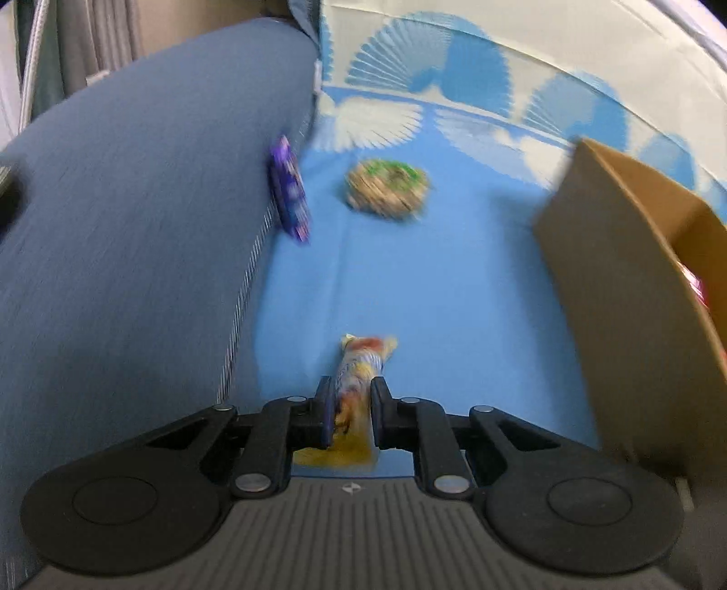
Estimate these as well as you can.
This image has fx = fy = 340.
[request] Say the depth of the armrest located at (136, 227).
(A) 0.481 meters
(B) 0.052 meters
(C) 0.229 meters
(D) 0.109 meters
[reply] D
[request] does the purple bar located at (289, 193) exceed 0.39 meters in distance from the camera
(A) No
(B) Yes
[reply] A
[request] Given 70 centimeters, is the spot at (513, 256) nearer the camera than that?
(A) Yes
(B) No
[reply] A
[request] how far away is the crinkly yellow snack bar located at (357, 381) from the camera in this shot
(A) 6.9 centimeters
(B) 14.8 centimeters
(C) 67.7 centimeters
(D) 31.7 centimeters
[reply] B
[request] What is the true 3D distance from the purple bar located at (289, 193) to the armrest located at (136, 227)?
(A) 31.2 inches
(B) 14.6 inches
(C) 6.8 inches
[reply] C
